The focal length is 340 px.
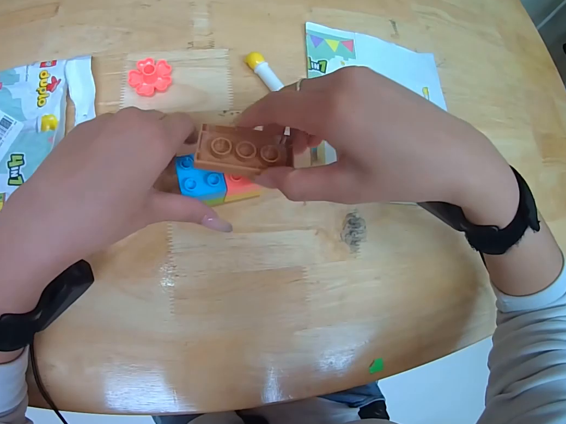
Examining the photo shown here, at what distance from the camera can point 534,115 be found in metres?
0.422

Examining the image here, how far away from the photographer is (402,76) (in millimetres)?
354

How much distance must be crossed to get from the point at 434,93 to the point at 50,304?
0.438 meters

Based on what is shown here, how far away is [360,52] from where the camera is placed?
1.134 ft

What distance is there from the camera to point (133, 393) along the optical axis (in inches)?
8.72

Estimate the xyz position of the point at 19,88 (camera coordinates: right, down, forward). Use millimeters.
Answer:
(-237, -114, 220)

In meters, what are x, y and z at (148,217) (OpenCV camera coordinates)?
(-0.074, 0.003, 0.175)

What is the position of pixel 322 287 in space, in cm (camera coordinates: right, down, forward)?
(3.5, 6.5, 28.3)

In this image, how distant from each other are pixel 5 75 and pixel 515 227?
433 mm

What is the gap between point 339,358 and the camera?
0.894ft

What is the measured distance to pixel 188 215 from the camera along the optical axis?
207 millimetres

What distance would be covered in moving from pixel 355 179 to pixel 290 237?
0.405 ft

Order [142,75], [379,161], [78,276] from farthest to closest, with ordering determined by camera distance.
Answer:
[142,75] > [78,276] > [379,161]

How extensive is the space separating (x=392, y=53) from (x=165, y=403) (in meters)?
0.433

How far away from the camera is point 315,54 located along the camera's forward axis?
33.0 centimetres

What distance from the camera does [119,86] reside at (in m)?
0.270

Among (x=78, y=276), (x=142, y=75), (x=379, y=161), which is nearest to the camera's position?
(x=379, y=161)

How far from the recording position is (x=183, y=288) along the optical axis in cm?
25.4

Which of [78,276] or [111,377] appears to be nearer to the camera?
[78,276]

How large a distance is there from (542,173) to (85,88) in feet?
1.972

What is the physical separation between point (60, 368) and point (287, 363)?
19.3 centimetres

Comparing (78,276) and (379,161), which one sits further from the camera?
(78,276)
